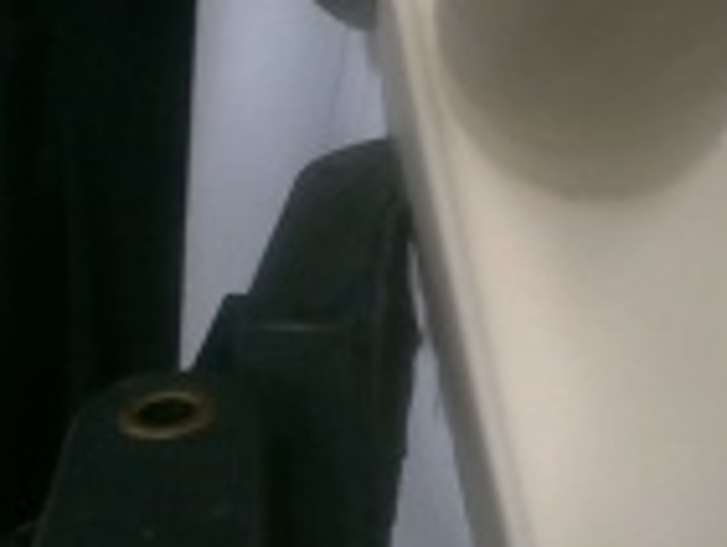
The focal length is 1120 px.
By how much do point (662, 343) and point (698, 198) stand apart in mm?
13

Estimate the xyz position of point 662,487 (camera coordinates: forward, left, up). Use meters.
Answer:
(0.076, -0.021, -0.015)

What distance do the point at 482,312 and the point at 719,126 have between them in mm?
24

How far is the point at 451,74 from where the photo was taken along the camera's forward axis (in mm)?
89

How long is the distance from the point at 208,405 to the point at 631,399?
0.029m

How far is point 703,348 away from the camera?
8.0 cm

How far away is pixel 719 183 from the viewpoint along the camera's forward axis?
3.36 inches

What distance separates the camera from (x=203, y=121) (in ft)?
0.727

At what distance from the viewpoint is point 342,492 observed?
80mm

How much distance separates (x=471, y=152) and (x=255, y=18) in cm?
15.4

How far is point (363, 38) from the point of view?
22.8 cm

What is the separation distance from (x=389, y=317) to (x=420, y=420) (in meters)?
0.103

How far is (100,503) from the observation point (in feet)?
0.221

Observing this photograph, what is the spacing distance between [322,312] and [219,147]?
14.0 cm

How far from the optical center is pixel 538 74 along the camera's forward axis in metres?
0.081

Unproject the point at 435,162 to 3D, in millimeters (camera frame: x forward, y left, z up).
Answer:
(88, -6, 9)

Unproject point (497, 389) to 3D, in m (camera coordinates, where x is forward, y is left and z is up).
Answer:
(0.080, -0.010, -0.008)

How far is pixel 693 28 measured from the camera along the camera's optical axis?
72mm
